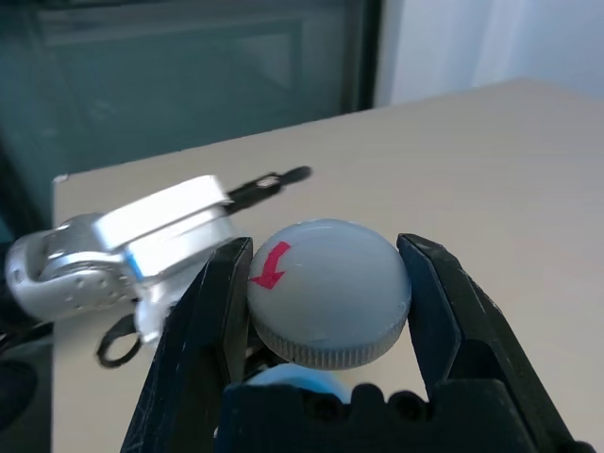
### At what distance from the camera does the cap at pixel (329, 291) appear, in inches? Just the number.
4.4

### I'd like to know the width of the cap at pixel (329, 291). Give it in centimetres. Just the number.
5.0

